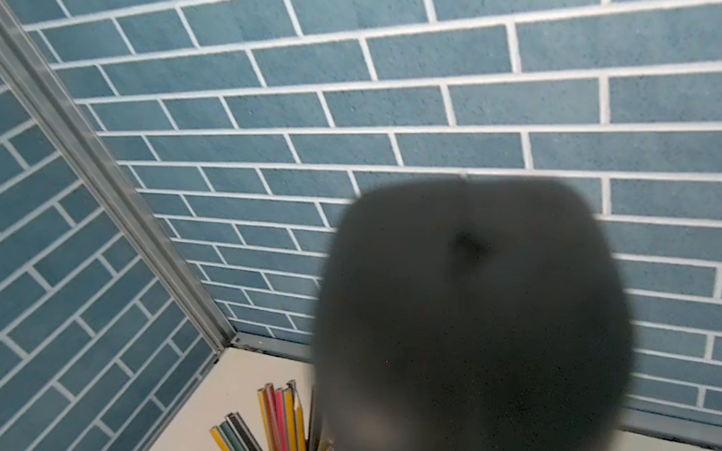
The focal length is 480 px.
What's the depth of the spot at pixel 667,153 in this frame? -> Estimated at 318 millimetres.
Distance from camera to the spot at pixel 264,76: does it exceed 890 millimetres? True or false? -> false
How far from the camera would you say the spot at pixel 114,127 is? -> Around 661 millimetres.
